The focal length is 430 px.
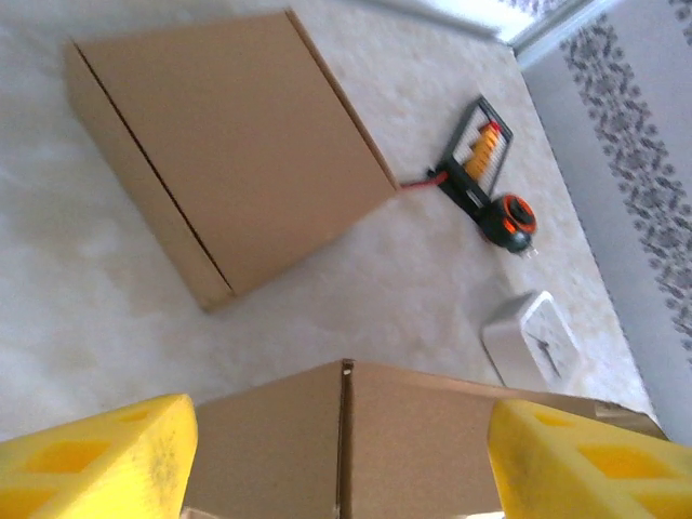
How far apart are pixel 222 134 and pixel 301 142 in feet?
0.17

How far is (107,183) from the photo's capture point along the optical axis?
0.824 ft

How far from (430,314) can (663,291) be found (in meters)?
0.44

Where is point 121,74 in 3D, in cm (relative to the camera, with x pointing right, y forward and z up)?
(-11.4, 22.1, 9.9)

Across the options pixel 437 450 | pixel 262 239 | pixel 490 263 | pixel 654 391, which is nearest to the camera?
pixel 437 450

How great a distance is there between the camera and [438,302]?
0.39 metres

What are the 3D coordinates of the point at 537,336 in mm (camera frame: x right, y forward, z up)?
(189, 401, -70)

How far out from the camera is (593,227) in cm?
65.5

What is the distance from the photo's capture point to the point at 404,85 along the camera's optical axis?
45.1cm

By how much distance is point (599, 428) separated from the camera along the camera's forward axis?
7.5 centimetres

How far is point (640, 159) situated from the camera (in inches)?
23.52

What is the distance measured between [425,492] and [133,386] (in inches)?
6.64

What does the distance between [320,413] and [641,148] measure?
2.182ft

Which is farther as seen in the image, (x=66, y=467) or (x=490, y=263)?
(x=490, y=263)

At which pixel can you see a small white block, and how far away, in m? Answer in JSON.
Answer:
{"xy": [535, 336], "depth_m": 0.397}

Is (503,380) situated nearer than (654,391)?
Yes

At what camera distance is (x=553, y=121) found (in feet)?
2.23

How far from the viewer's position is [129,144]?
22.0cm
